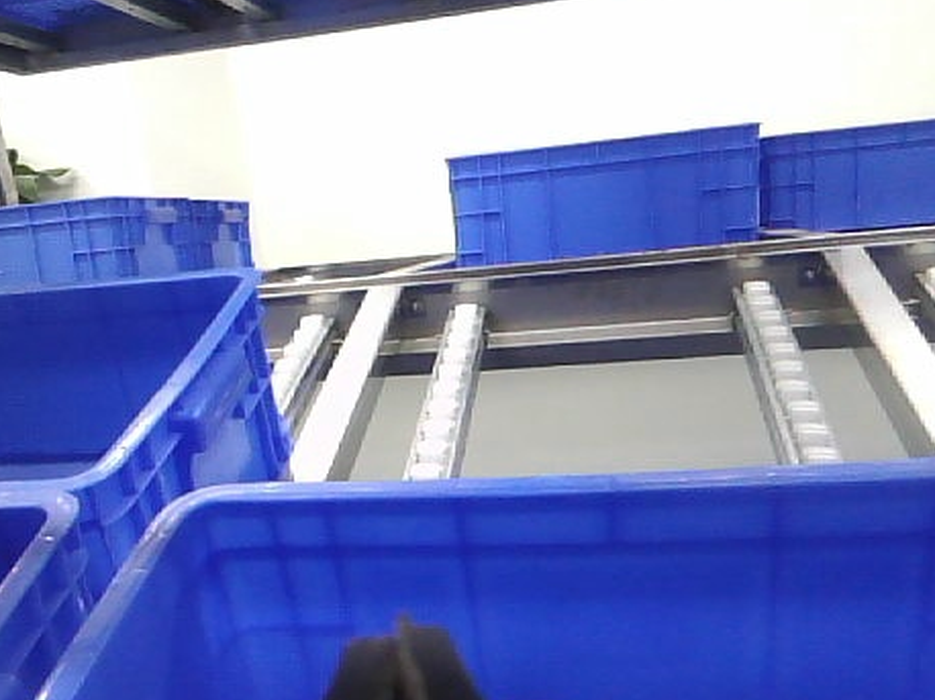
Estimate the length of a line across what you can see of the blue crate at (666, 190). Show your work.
Physical span ≈ 41.7 cm
Edges: (457, 213), (755, 181)
Apparent span = sqrt((755 - 457)^2 + (213 - 181)^2) = 300 px
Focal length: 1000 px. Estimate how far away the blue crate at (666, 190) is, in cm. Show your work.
Depth = focal length * physical span / apparent span = 1000 * 41.7 / 300 = 139.0 cm
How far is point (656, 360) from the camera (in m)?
1.089
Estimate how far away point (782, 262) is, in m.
1.062
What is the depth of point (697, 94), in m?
2.043
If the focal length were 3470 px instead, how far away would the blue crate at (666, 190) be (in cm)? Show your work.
Depth = focal length * physical span / apparent span = 3470 * 41.7 / 300 = 482.3 cm
